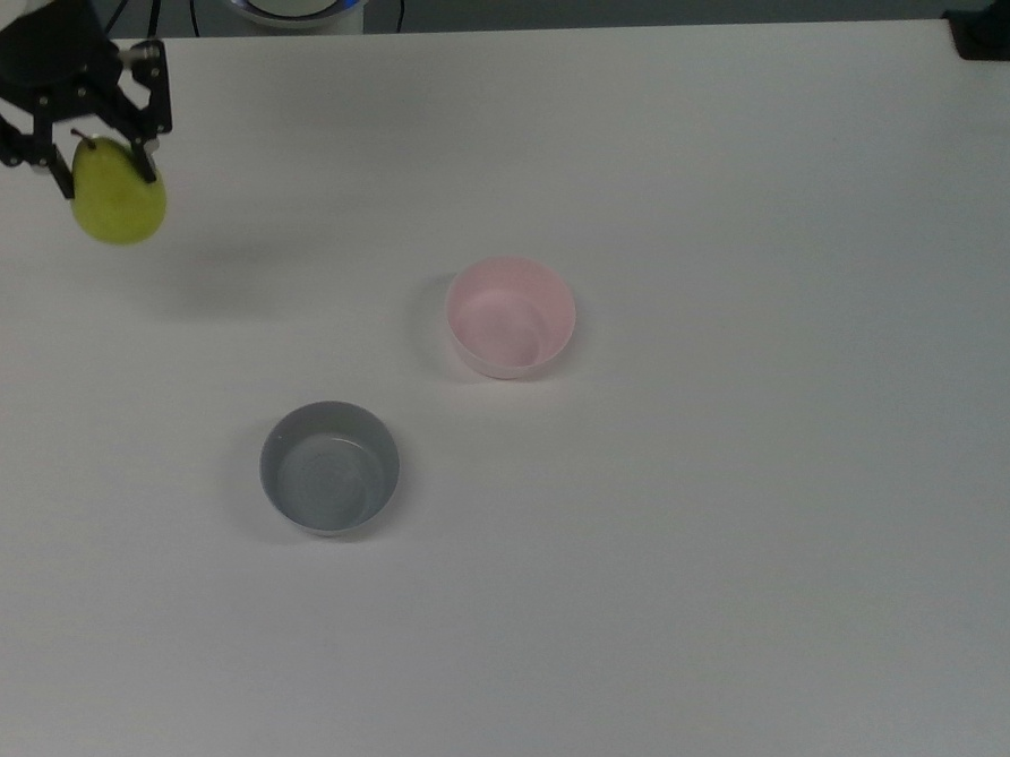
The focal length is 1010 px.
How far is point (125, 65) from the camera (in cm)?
65.8
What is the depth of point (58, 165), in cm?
71.7
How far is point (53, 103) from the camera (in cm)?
66.4
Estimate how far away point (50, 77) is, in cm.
61.5
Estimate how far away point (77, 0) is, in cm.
59.8
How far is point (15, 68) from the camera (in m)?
0.609
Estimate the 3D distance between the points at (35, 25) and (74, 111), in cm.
9.2
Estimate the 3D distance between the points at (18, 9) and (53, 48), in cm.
3.9
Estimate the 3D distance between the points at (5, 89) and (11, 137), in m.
0.055
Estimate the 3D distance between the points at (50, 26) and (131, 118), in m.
0.107
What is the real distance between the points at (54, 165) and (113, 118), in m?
0.065
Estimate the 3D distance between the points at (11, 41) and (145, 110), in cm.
12.4
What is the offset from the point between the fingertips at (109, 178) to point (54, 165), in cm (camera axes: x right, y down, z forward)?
-2.9, -0.1, -3.5
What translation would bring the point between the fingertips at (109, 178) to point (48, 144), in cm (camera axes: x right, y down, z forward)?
-2.8, -1.1, -5.4
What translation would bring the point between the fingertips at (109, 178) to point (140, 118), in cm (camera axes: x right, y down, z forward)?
3.4, -3.2, -4.4
